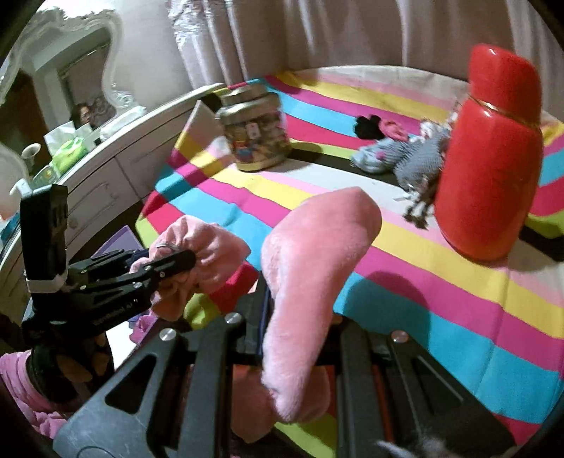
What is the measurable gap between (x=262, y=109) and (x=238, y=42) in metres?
0.350

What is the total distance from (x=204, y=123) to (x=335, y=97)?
1.166 feet

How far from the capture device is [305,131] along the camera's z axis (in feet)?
1.735

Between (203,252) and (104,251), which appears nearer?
(203,252)

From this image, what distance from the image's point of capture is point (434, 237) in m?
0.223

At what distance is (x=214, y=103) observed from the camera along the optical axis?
48.3 cm

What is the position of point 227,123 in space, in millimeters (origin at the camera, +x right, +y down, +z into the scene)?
(-108, -195, 374)

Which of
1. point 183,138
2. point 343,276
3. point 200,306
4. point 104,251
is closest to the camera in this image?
point 343,276

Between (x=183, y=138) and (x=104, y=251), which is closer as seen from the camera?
(x=104, y=251)

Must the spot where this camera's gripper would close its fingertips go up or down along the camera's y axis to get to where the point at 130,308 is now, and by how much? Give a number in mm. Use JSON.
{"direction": "down", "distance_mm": 26}

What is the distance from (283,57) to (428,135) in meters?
0.491

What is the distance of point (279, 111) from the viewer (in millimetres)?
409

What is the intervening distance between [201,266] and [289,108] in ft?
1.804

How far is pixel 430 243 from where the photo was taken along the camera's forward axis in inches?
8.67

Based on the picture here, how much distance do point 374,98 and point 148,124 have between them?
0.580 metres

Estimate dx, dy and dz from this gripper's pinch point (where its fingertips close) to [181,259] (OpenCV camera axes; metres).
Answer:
(-0.089, -0.006, 0.040)

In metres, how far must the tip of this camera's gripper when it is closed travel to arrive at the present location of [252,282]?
0.127

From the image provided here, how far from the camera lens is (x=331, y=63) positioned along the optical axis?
0.460 meters

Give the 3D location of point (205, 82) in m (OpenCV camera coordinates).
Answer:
(-0.304, -0.554, 0.666)

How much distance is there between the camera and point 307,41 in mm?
441

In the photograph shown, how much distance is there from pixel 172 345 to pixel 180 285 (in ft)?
0.420

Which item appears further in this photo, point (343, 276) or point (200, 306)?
point (200, 306)

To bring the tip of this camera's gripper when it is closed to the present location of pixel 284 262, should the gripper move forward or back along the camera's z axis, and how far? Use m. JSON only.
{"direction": "back", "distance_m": 0.037}

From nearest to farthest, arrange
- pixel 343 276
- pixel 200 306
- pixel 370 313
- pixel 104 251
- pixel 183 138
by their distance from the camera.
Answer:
pixel 343 276 < pixel 370 313 < pixel 200 306 < pixel 104 251 < pixel 183 138

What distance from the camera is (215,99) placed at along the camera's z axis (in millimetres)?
484

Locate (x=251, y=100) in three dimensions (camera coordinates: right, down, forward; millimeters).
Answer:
(-62, -239, 363)

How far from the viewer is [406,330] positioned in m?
0.163
